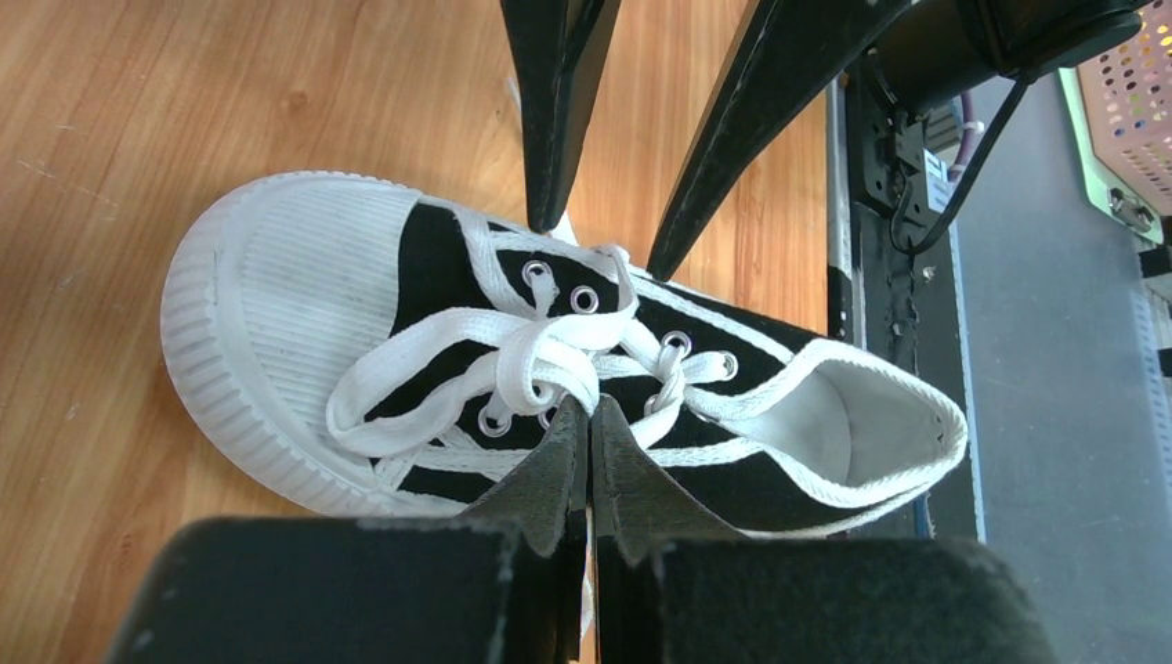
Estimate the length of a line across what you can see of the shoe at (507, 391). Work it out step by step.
True size ≈ 21.3 cm
Opposite edges: (164, 292), (893, 502)
Apparent size = sqrt((893 - 164)^2 + (502 - 292)^2) = 759 px
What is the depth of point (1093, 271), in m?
0.550
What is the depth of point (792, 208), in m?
0.319
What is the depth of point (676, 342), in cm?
17.1
